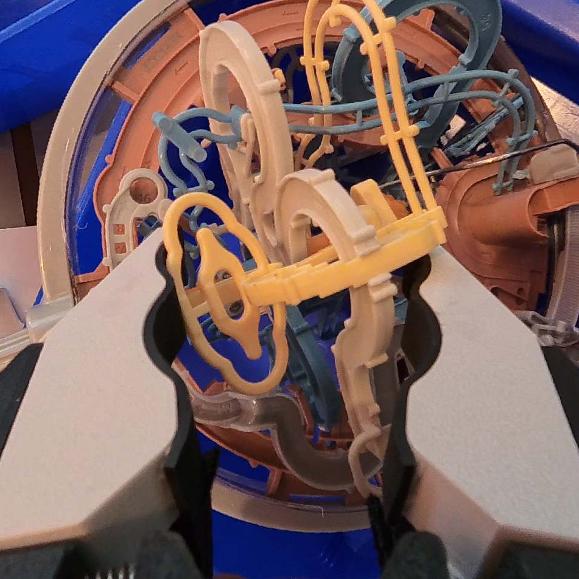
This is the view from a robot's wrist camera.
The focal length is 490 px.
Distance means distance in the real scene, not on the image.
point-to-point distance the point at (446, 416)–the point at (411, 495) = 1.3 cm
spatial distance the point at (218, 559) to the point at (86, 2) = 24.8 cm
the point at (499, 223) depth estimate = 18.4 cm
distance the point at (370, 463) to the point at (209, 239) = 7.3 cm
